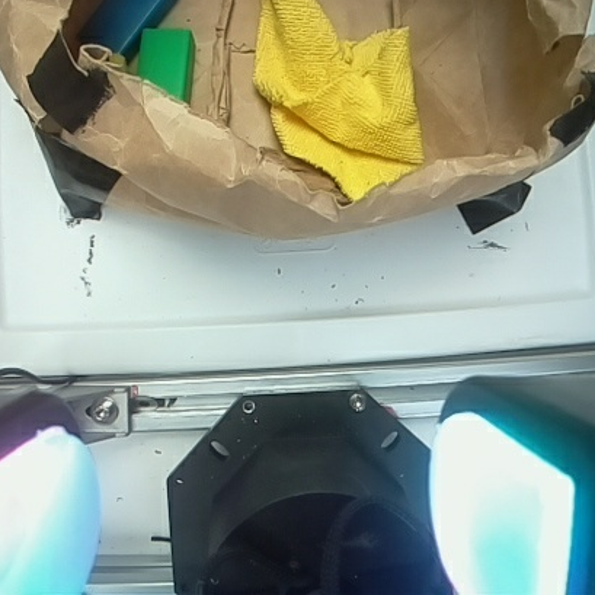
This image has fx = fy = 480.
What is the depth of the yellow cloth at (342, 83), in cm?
25.9
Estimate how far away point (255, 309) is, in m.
0.28
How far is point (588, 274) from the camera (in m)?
0.27
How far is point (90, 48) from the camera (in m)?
0.16
